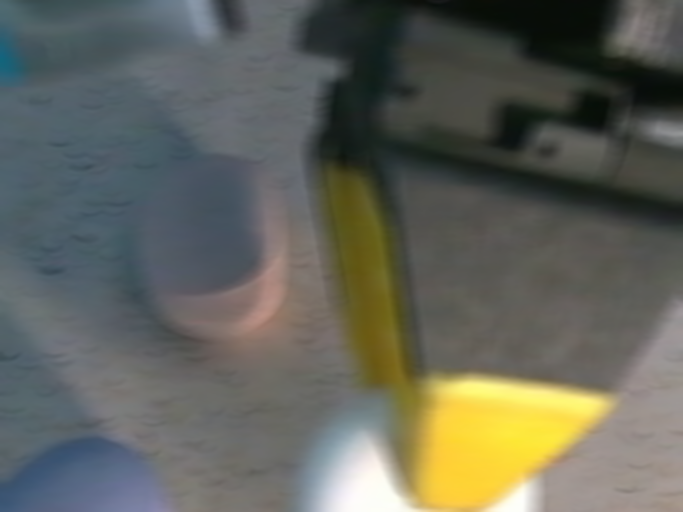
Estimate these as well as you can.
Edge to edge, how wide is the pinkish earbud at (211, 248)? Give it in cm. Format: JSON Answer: {"result_cm": 4.1}
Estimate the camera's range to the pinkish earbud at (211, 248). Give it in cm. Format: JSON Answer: {"result_cm": 27.4}
